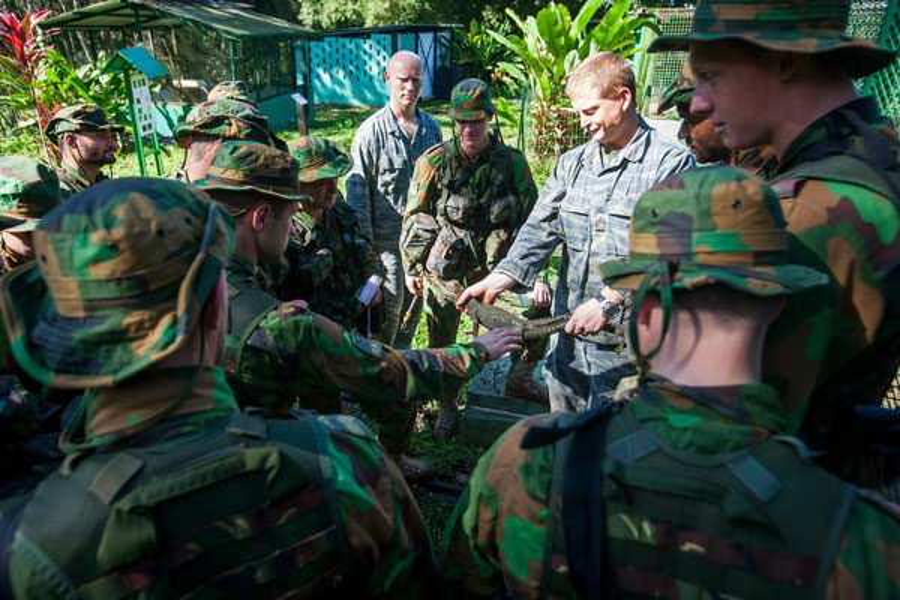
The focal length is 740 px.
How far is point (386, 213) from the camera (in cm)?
344.5
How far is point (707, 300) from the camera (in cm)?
124.1
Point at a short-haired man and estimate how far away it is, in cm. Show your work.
Location: (587, 227)
Opposite edges: (554, 407), (620, 59)
Span in pixels = √((620 − 554)² + (407 − 59)²) = 354 px
Actual span ≈ 111.3 cm
Distance from the camera = focal length × actual span ÷ span in pixels = 740 × 111.3 ÷ 354 = 232.7 cm
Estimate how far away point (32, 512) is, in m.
1.17
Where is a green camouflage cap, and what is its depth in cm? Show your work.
Location: (705, 242)
Opposite edges: (600, 272), (783, 221)
Span in pixels = √((783 − 600)² + (272 − 221)²) = 190 px
Actual span ≈ 32.5 cm
Distance from the camera = focal length × actual span ÷ span in pixels = 740 × 32.5 ÷ 190 = 126.6 cm
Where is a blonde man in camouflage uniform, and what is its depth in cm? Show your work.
Location: (467, 230)
Opposite edges: (449, 434), (464, 80)
Span in pixels = √((464 − 449)² + (434 − 80)²) = 354 px
Actual span ≈ 143.8 cm
Distance from the camera = focal length × actual span ÷ span in pixels = 740 × 143.8 ÷ 354 = 300.6 cm
